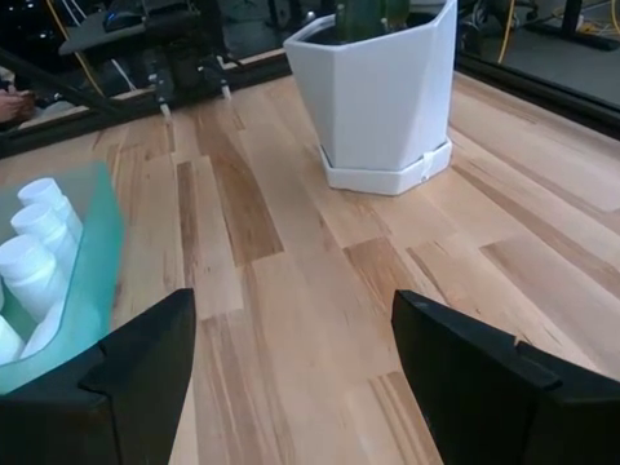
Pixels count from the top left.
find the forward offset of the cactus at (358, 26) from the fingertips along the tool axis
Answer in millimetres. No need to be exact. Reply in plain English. 279 mm more.
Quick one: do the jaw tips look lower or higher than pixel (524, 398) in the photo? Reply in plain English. In the photo, the jaw tips appear higher than pixel (524, 398).
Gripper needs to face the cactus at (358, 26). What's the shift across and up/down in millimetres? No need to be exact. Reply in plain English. Shift it 68 mm to the right and 94 mm up.
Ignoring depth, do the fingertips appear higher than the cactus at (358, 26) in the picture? No.
